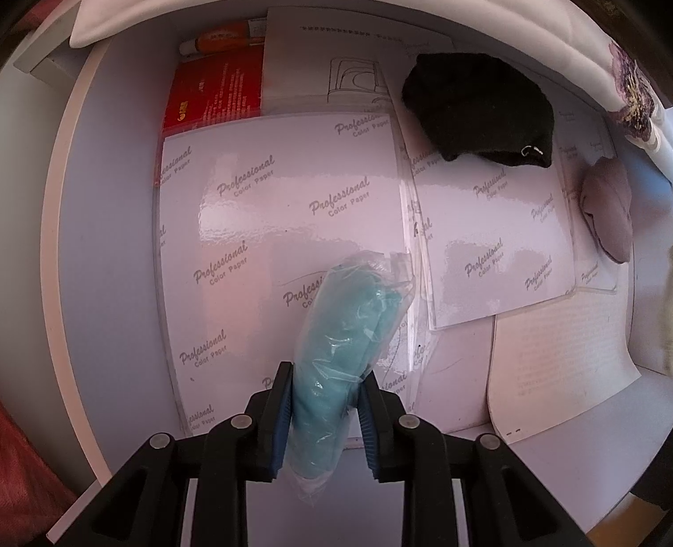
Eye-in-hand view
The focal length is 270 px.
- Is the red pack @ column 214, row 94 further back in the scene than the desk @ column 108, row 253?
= yep
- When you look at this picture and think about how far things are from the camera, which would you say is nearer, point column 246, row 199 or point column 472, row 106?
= point column 472, row 106
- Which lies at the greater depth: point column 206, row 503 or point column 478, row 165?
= point column 478, row 165
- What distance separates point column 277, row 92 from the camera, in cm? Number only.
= 16.6
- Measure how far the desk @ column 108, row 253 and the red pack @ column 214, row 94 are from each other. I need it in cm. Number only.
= 13.9
